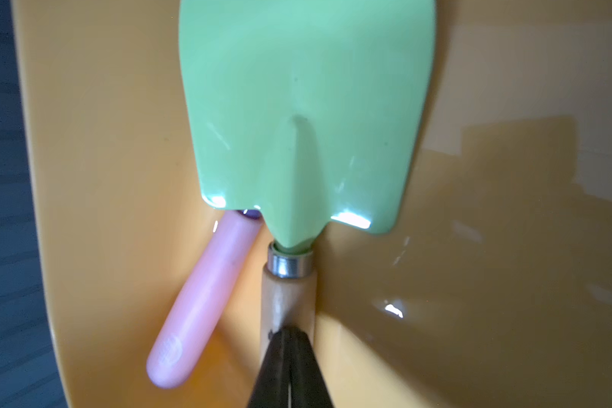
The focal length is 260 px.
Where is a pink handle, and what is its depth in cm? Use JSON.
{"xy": [196, 311], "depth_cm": 12.5}
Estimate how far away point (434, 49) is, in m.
0.062
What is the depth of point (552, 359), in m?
0.063
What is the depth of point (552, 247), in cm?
5.8
